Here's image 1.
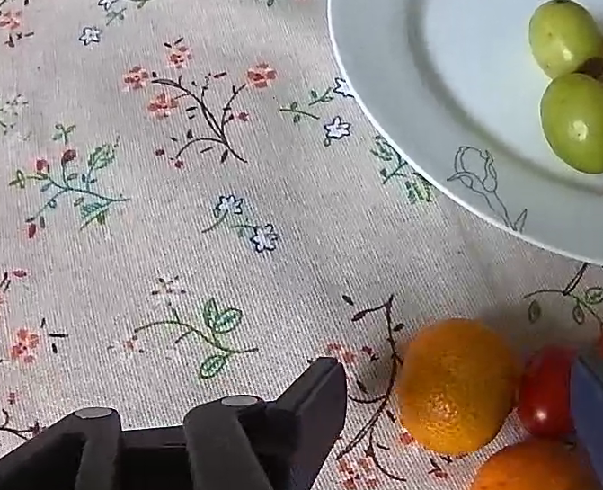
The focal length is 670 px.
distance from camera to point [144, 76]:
9.2 inches
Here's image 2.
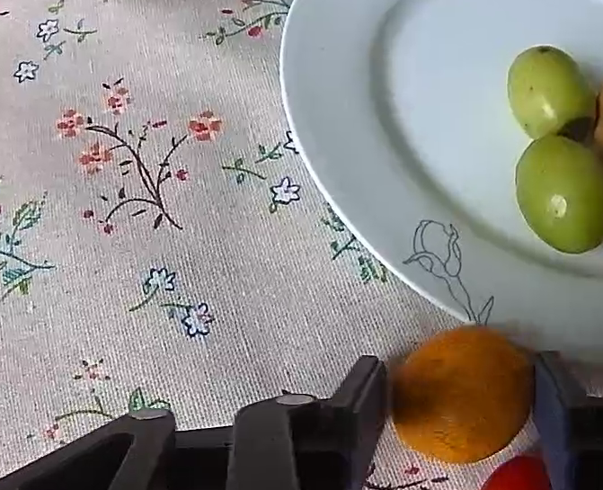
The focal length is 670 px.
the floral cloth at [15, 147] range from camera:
8.0 inches
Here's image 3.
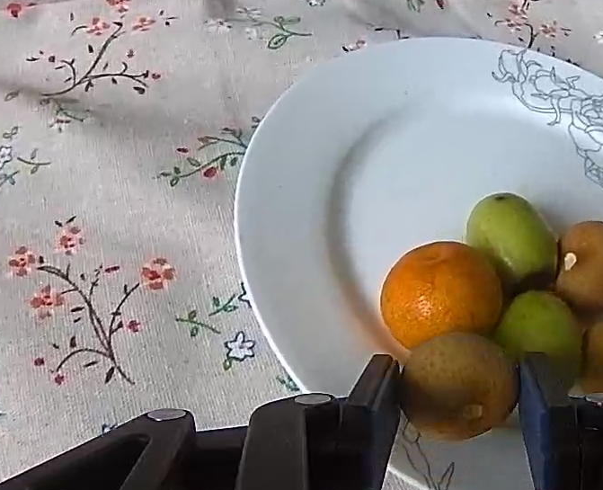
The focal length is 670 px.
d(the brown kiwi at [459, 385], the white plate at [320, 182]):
3.7 inches
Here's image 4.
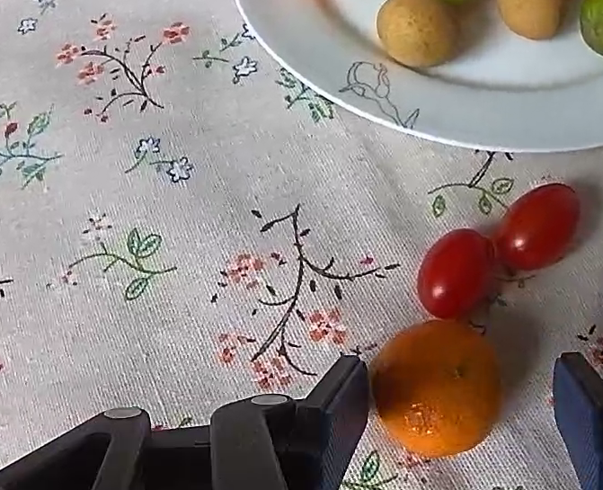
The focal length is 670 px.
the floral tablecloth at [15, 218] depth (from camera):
8.5 inches
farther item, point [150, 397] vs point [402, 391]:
point [150, 397]
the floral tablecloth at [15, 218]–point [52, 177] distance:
0.8 inches
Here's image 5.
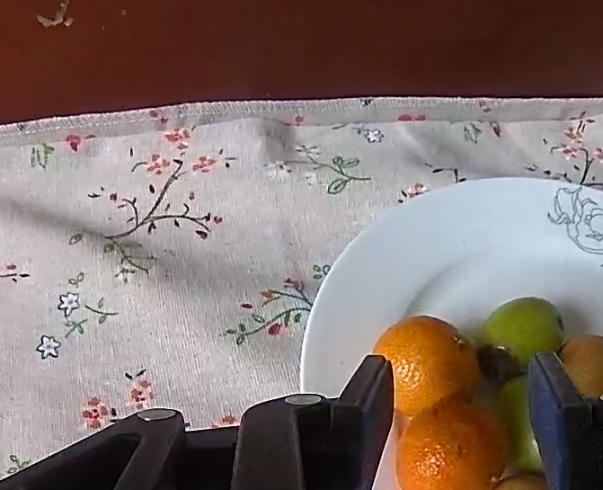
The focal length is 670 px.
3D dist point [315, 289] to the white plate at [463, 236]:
2.5 inches
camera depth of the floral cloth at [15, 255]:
9.8 inches
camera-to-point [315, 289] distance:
9.9 inches
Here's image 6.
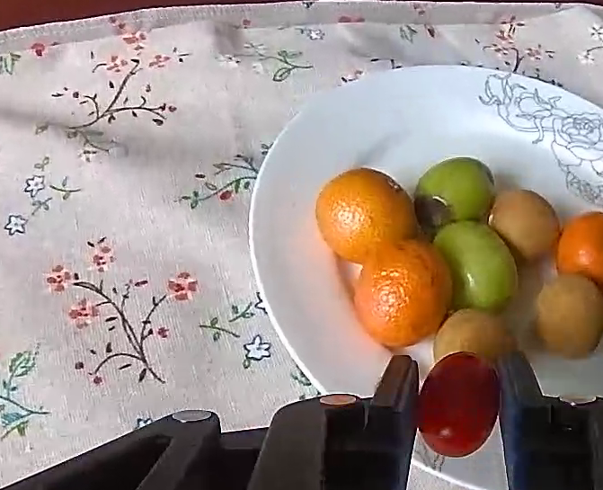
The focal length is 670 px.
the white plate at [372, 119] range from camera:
10.9 inches
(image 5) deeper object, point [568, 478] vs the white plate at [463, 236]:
the white plate at [463, 236]
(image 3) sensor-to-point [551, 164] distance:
9.8 inches
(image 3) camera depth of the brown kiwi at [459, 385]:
5.9 inches
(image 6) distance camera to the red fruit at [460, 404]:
5.4 inches
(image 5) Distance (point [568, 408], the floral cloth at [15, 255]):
8.5 inches
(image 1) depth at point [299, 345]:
7.3 inches
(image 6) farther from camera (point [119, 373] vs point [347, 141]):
point [347, 141]
